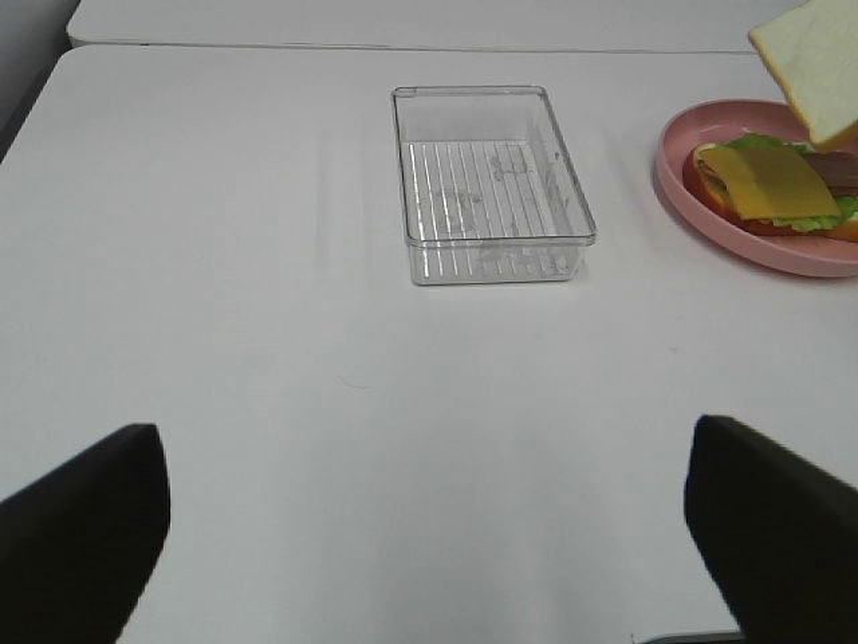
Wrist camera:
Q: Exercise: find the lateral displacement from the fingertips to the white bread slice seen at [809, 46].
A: 257 millimetres right
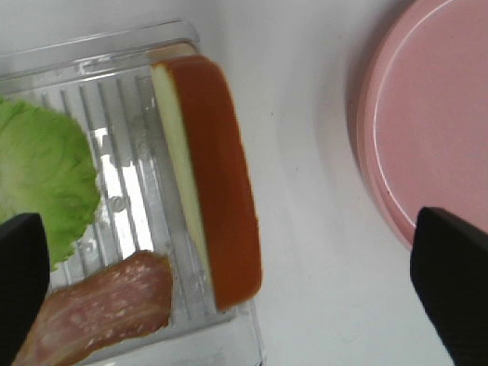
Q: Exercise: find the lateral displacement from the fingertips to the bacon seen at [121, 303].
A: 65 millimetres left
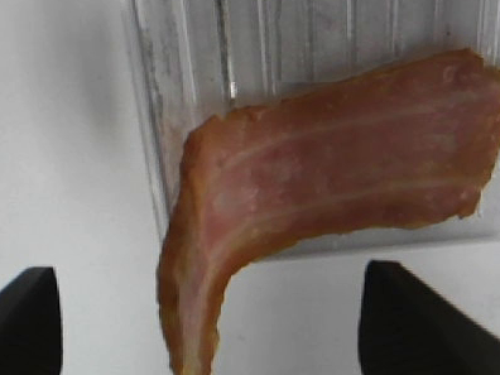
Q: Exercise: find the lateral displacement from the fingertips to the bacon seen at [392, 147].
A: 49 millimetres right
